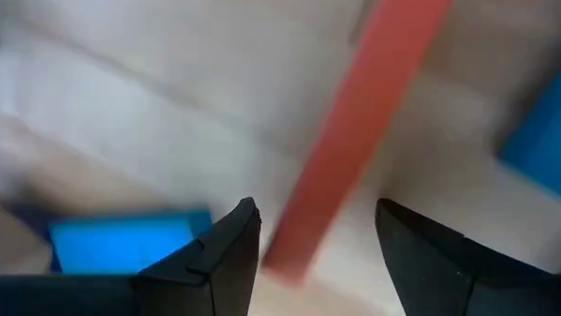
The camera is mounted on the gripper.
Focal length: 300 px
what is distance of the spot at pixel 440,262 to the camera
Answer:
It's roughly 0.067 metres from the lens.
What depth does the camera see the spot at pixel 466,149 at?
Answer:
It's roughly 0.096 metres from the lens.
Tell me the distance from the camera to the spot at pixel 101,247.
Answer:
The depth is 0.134 metres.
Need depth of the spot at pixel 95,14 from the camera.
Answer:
0.125 metres from the camera.
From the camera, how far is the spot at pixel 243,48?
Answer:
Close to 0.111 metres.
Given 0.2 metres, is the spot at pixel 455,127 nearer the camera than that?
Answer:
Yes.
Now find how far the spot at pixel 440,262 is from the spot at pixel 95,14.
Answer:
Best guess: 0.150 metres.
